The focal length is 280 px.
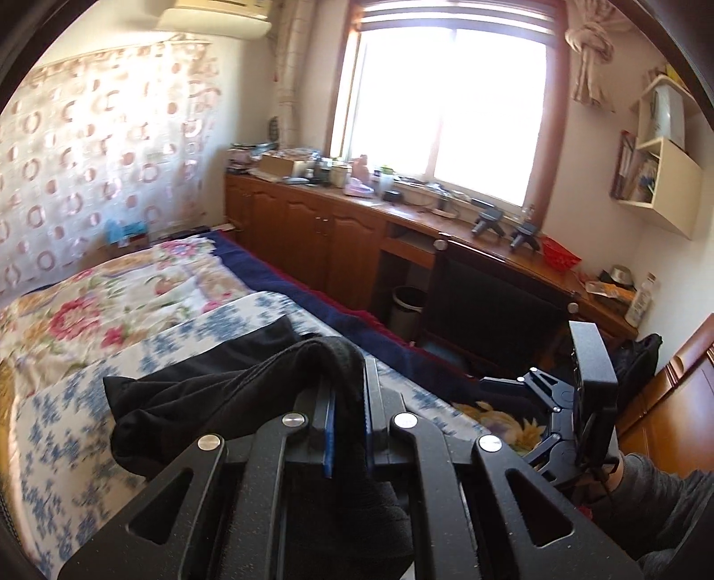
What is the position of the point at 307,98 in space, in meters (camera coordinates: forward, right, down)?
(1.547, -0.299, -1.429)

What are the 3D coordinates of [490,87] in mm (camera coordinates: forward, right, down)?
(1013, 763, -1163)

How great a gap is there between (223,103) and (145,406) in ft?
6.747

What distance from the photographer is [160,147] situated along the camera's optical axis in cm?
125.7

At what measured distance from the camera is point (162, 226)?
1.533 m

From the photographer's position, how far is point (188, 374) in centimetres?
27.5

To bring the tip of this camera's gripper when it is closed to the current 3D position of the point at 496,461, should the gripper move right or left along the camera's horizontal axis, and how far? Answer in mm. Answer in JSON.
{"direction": "right", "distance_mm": 40}

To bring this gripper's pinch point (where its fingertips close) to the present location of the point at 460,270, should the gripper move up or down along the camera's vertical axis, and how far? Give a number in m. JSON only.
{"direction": "up", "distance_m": 0.117}

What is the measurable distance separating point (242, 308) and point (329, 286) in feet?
3.810

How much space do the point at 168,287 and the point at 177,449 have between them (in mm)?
824

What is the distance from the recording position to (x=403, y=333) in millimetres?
1507

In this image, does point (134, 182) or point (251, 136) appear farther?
point (251, 136)

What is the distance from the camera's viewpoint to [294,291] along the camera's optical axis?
38.04 inches

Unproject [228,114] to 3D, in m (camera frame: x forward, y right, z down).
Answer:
(1.514, -0.879, -1.343)

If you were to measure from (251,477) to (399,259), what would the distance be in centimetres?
144.2

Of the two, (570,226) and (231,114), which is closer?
(570,226)

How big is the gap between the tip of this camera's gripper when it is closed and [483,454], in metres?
0.079

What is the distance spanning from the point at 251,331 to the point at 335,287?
1.204 metres

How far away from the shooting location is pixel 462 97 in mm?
1124

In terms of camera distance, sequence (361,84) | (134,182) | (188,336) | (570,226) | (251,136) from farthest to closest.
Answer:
(251,136)
(361,84)
(134,182)
(570,226)
(188,336)

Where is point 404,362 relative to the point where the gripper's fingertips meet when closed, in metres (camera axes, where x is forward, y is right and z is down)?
(0.631, 0.155, 0.139)

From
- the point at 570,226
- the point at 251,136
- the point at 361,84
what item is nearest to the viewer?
the point at 570,226

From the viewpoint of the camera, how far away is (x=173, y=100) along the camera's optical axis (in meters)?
1.129

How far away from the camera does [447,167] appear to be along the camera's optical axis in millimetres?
1371

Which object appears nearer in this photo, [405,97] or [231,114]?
[405,97]

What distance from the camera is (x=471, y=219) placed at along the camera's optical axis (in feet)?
4.245

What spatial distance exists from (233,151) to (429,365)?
1.897m
